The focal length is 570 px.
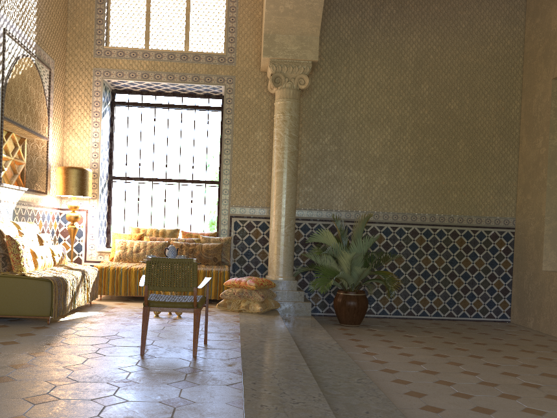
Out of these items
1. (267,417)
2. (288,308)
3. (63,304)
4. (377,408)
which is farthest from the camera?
(288,308)

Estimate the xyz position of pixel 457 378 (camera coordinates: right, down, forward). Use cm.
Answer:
(251, 237, 794)

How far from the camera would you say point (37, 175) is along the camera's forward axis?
39.1 ft

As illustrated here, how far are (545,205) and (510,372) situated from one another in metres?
5.52

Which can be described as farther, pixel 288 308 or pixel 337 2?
pixel 337 2

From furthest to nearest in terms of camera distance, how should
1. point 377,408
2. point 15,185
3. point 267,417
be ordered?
point 15,185 → point 377,408 → point 267,417

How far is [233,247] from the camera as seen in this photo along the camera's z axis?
44.3 ft

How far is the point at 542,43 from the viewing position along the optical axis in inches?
526

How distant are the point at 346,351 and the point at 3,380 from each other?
5596 mm

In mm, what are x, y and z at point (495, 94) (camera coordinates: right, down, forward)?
(5233, -2749, 14125)

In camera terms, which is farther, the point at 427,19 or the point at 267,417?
the point at 427,19

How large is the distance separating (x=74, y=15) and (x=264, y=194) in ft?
19.6

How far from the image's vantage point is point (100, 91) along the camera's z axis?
13.4 m

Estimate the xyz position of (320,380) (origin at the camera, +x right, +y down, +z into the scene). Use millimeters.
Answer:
(502, 2059, 6774)

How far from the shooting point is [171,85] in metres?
13.8

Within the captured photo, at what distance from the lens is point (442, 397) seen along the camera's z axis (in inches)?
273

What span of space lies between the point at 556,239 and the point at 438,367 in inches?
229

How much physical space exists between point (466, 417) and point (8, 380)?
15.8 ft

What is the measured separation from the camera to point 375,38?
1396cm

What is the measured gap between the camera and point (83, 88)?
13391 mm

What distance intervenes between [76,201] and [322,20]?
23.6 ft

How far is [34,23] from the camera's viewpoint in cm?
1130

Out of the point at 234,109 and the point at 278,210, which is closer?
the point at 278,210
